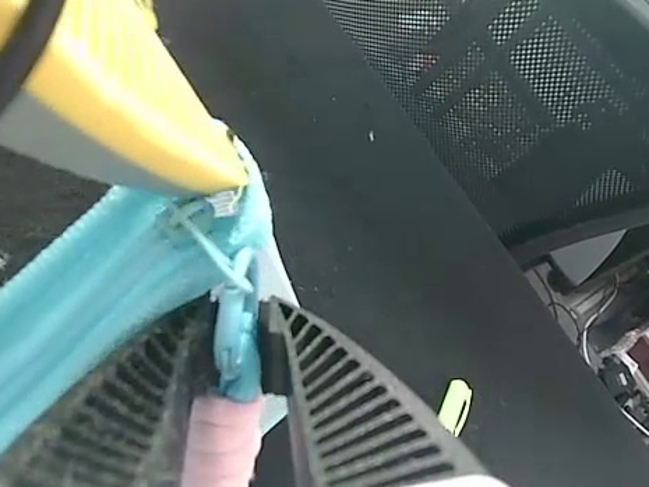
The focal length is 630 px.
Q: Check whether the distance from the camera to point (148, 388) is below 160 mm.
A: yes
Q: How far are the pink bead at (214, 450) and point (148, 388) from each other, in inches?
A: 1.5 in
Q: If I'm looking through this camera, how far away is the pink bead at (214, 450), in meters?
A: 0.132 m
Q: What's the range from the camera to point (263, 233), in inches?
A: 5.4 in
